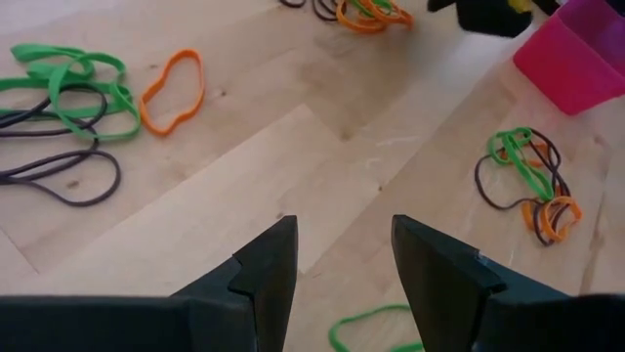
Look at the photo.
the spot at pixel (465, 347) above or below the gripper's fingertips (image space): below
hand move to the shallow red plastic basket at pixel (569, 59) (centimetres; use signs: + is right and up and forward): (29, 6, 30)
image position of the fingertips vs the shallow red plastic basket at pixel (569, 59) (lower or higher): lower
